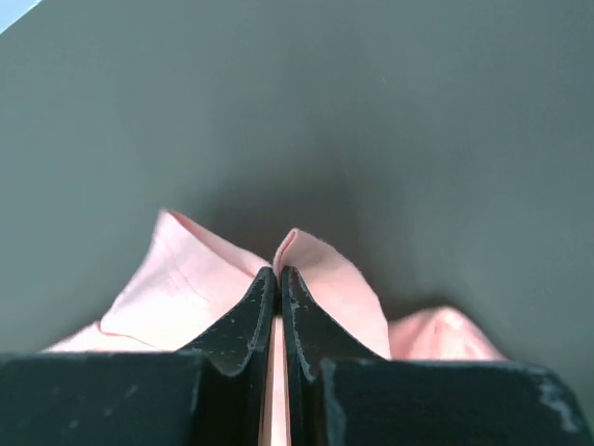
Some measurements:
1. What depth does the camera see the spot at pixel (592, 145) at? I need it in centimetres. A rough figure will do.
roughly 21 cm
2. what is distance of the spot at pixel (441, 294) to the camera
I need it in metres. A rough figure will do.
roughly 0.24 m
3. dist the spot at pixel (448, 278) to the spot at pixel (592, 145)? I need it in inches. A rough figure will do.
roughly 4 in
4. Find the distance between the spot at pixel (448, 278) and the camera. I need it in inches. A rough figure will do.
roughly 9 in
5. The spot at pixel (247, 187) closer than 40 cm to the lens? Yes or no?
yes
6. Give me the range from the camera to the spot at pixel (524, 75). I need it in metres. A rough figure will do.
roughly 0.22 m
